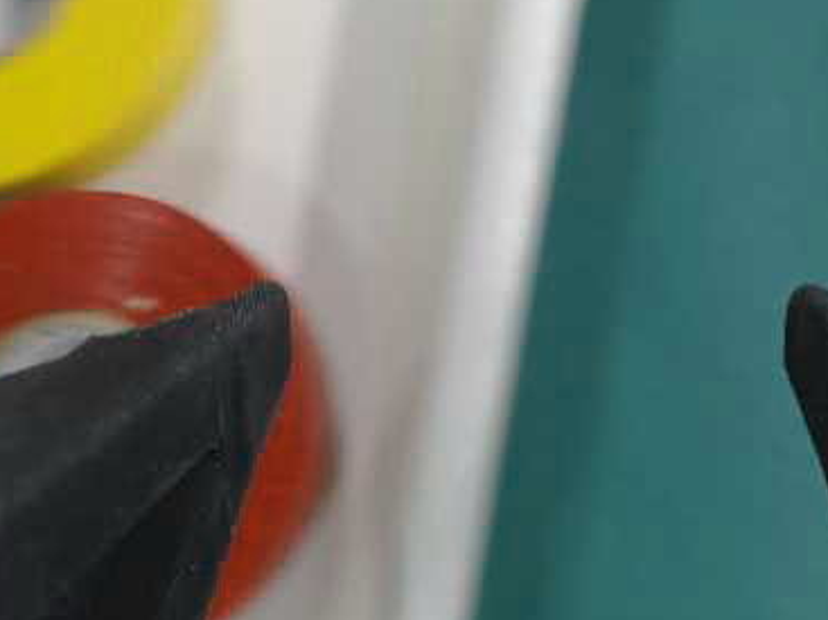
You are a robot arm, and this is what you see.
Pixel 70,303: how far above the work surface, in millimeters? 18 mm
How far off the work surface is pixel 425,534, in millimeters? 39 mm
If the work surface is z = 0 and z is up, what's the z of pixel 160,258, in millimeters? 18 mm
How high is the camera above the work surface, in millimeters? 234 mm
